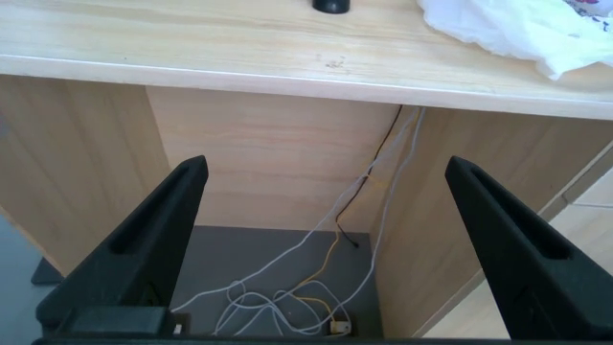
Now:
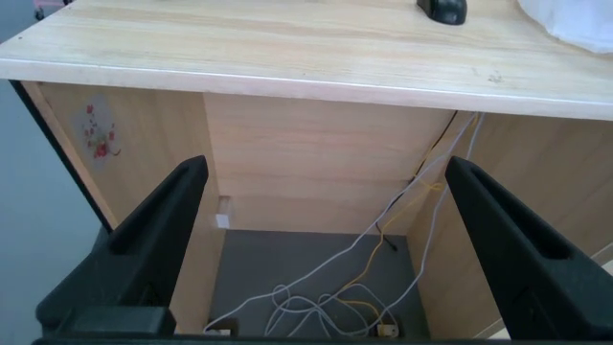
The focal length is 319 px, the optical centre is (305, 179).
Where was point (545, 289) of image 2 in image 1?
on the gripper
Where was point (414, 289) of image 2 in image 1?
[367, 286]
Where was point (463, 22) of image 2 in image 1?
[346, 11]
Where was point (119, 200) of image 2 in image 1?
[0, 188]
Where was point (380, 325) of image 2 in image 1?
[333, 322]
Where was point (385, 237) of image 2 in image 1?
[345, 234]
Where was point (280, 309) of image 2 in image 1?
[233, 304]
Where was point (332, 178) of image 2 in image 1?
[286, 174]
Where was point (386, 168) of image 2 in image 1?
[338, 164]
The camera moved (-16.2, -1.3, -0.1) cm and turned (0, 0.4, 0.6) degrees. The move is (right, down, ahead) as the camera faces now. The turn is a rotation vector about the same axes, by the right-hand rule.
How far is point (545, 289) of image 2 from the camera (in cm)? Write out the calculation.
In image 1: it moves with the camera, so can't triangulate
Depth ≈ 7.9 cm
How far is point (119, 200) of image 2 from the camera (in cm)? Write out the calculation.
In image 1: (0, 188)
Lens distortion: small
Without the rotation = (0, 188) rotated by (0, -0.4, -0.6) degrees = (-4, 191)
Disparity in x = -4 − 119 = -123 px
Pixels from centre = -4 − 305 = -309 px
Depth = (focal length × move right − pixels from centre × move ahead) / disparity = (319 × (-16.2) − (-309) × (-0.1)) / (-123) = (-5167.8 − 30.9) / (-123) = -5198.7 / (-123) = 42.3 cm
